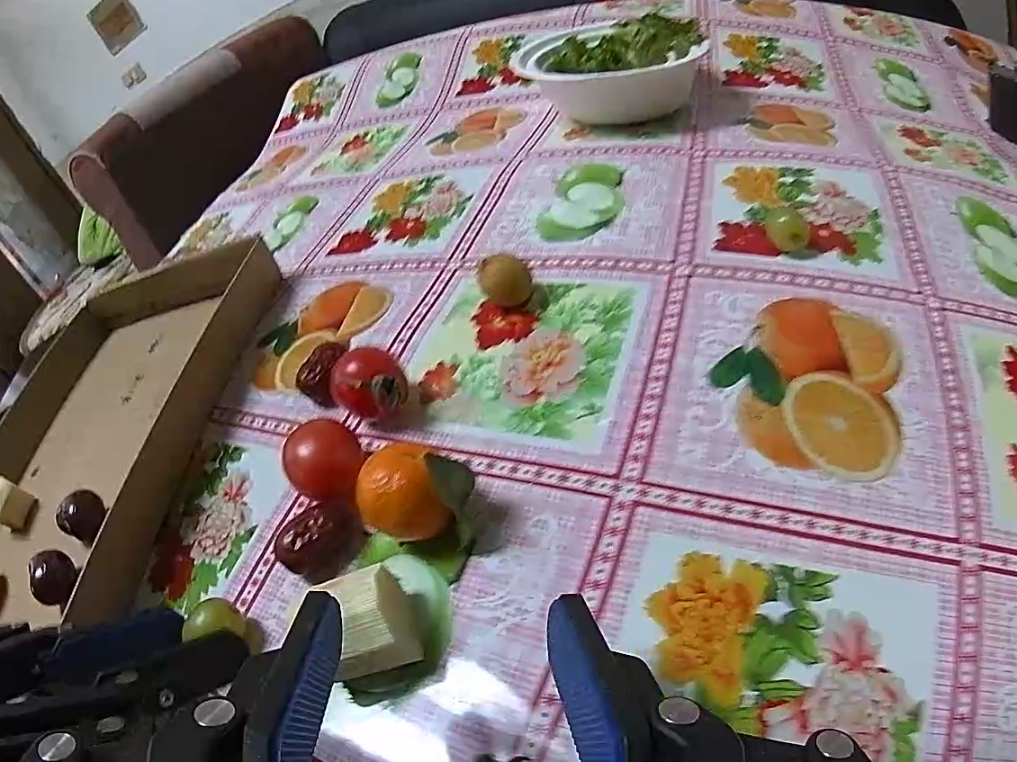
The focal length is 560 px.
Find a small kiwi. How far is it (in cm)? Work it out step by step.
Position in the image: (506, 281)
Opposite edges: (477, 280), (532, 280)
Apparent size = 532 - 477 = 55 px
True size ≈ 2.5 cm
Depth = focal length * true size / apparent size = 560 * 2.5 / 55 = 25.5 cm
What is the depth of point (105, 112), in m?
2.047
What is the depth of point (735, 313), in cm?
19.9
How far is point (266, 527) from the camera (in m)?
0.221
